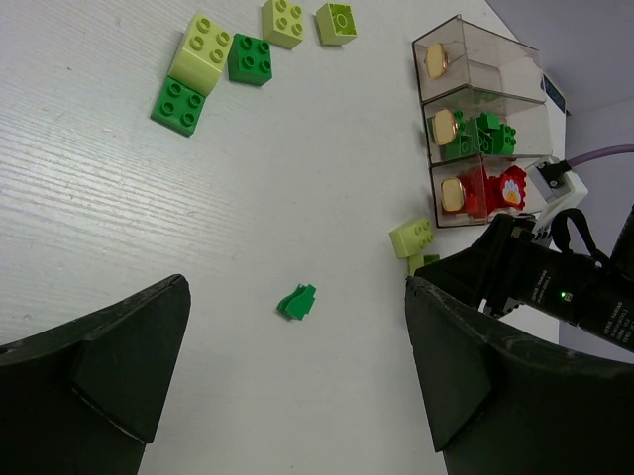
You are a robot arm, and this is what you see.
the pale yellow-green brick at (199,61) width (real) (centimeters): 3
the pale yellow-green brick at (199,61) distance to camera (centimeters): 28
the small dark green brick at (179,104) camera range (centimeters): 29
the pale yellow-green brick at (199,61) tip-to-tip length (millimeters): 50
